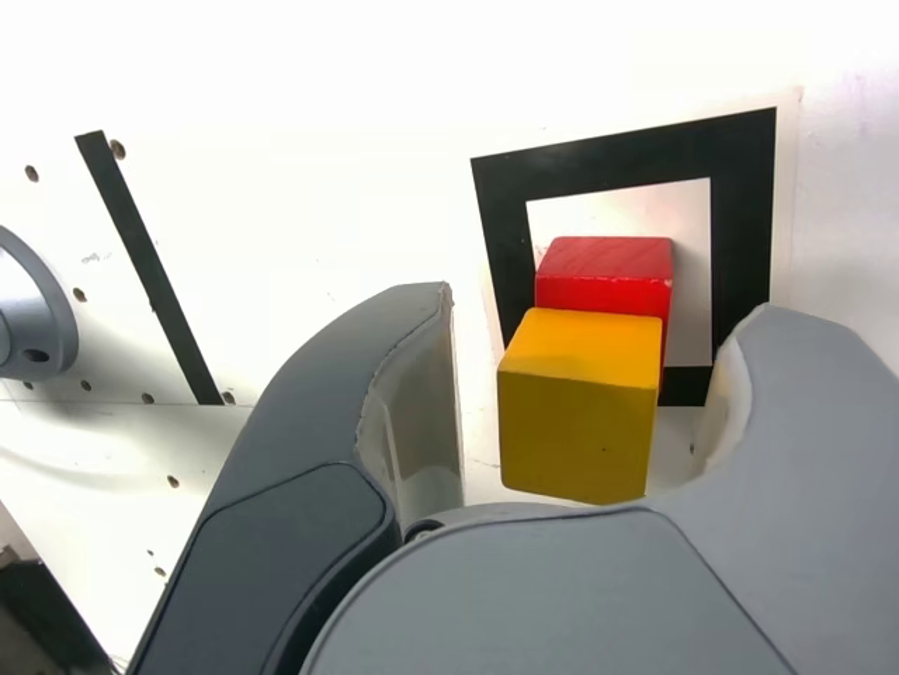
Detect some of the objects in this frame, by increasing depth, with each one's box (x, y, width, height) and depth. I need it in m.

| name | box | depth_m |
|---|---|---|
| yellow cube | [497, 308, 165, 195] | 0.139 |
| red cube | [535, 236, 138, 125] | 0.161 |
| gray round metal part | [0, 226, 79, 155] | 0.309 |

